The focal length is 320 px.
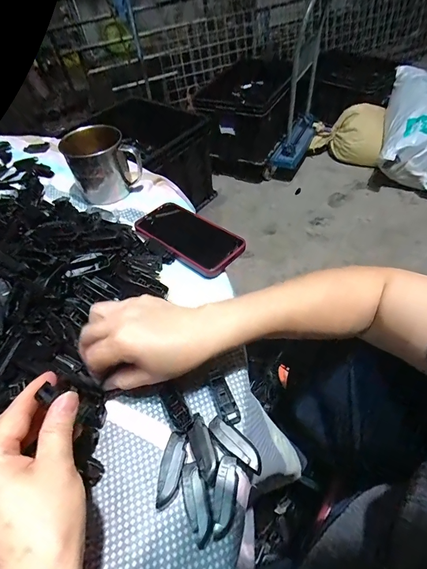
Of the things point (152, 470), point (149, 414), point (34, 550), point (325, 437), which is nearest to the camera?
point (34, 550)

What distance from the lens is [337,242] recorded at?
159.1 cm

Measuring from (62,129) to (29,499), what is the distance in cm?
216.7

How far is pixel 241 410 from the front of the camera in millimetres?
305

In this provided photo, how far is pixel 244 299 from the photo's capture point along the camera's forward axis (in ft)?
1.013

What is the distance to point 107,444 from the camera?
0.962 feet

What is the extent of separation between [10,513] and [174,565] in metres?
0.135

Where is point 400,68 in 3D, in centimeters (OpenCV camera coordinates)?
(110.2, -127.2, 190.2)

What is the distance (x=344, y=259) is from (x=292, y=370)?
4.085ft

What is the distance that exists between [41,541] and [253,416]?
19.9cm

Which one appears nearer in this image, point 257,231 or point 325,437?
point 325,437

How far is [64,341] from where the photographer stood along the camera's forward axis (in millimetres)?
314

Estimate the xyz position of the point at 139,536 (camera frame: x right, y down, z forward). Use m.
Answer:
(-0.057, 0.196, 0.250)

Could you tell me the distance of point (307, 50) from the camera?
6.300 ft

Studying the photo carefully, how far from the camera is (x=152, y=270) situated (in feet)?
1.328

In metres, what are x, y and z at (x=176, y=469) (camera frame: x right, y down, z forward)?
(-0.030, 0.151, 0.264)

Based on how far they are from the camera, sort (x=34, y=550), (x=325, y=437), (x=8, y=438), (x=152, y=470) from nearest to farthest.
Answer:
(x=34, y=550), (x=8, y=438), (x=152, y=470), (x=325, y=437)

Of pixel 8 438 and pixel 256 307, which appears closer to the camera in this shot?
pixel 8 438

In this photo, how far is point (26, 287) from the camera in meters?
0.329

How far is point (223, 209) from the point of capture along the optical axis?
1.697 m

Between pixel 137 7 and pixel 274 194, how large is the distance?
1730 mm

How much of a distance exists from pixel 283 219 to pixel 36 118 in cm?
151.5

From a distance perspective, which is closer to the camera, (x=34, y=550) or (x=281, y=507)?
(x=34, y=550)
